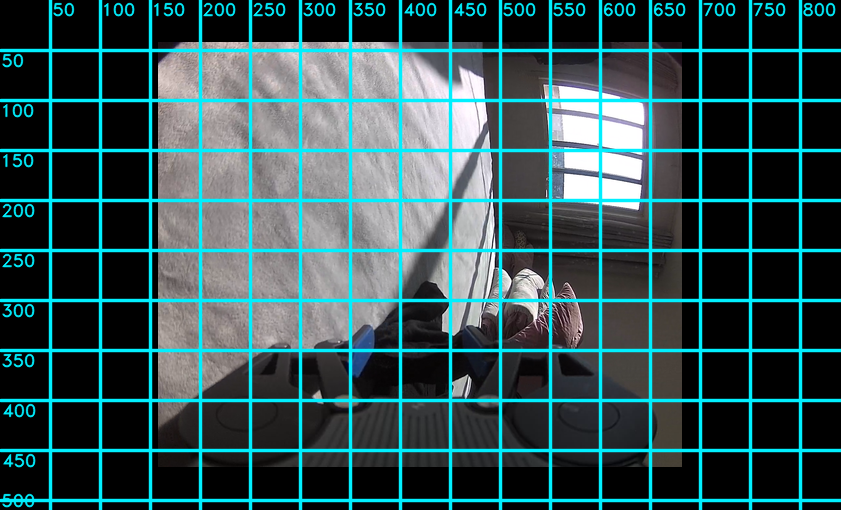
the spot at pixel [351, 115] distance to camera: 0.143 meters
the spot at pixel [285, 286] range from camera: 0.111 meters
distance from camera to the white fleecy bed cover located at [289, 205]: 0.109 meters
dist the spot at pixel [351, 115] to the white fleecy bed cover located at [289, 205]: 0.087 meters
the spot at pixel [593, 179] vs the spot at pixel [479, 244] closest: the spot at pixel [479, 244]
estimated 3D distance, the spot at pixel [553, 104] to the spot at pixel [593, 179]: 0.900 meters
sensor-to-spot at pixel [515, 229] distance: 2.283 meters
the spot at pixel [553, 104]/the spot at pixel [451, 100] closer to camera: the spot at pixel [451, 100]
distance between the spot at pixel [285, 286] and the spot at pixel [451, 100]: 0.472 meters
